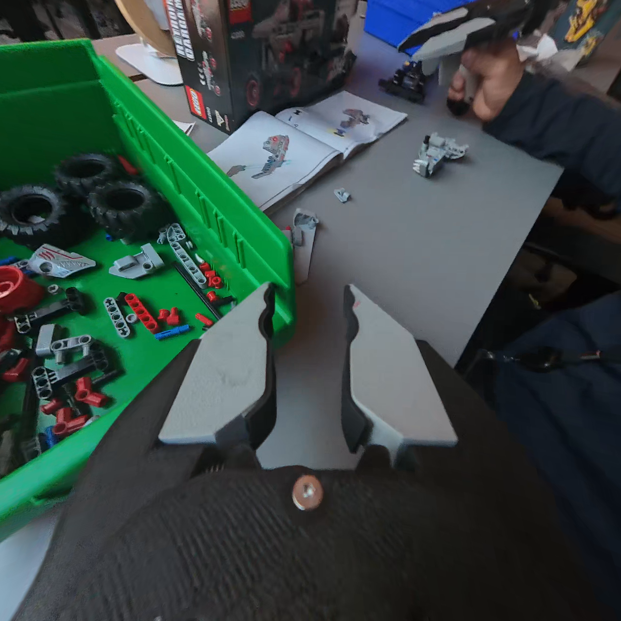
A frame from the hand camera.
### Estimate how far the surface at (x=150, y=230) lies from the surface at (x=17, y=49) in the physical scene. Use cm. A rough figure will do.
15

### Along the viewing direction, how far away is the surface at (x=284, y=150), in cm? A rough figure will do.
32

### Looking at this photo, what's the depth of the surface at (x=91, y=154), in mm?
244

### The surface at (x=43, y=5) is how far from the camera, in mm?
1874

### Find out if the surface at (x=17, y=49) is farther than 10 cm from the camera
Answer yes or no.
Yes.

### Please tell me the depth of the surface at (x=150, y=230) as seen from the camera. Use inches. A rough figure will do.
9

